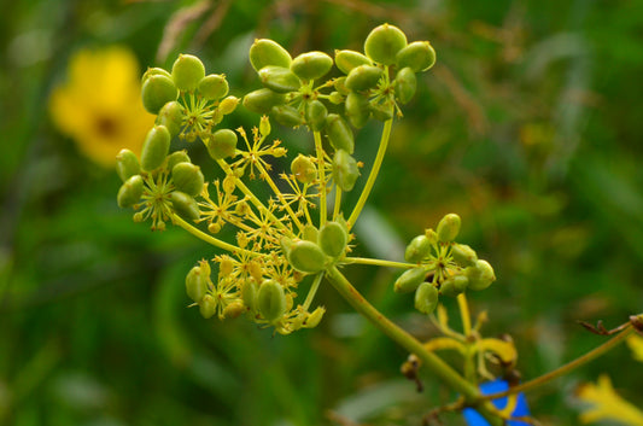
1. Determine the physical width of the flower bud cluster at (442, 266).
Probably around 0.6 inches.
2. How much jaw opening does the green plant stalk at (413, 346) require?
Just about 0.1 inches.
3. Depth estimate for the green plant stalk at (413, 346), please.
Maybe 7.7 inches.
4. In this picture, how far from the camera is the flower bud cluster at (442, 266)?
About 7.6 inches.
